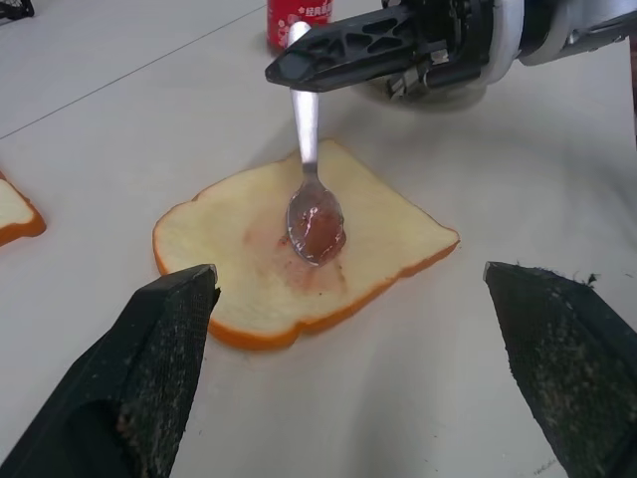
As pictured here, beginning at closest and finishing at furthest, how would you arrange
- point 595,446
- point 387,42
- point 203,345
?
point 595,446 < point 203,345 < point 387,42

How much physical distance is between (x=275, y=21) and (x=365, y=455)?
1.080ft

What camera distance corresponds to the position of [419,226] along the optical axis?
0.211 m

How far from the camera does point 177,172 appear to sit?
0.239 meters

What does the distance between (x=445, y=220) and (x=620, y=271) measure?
101 mm

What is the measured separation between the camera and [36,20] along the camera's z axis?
360 mm

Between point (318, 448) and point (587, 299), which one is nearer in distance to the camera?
point (587, 299)

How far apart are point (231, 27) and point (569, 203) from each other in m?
0.341

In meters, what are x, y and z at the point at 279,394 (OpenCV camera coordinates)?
(-0.016, 0.061, 0.156)

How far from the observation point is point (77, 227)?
20.4 cm

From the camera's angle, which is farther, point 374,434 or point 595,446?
point 374,434

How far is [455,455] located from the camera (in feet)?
0.486

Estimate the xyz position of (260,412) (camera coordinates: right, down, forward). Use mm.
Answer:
(-23, 66, 150)

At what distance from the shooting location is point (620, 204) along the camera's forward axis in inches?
10.15

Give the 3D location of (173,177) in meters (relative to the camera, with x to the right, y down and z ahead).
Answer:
(-0.087, -0.039, 0.236)

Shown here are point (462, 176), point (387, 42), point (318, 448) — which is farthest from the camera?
point (462, 176)

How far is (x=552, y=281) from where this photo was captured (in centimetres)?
7.6

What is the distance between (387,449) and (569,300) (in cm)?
10.5

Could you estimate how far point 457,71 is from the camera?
0.188 meters

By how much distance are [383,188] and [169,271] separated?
0.125 metres

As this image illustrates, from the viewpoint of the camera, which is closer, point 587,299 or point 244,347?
point 587,299

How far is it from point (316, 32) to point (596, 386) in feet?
0.554

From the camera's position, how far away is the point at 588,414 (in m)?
0.064
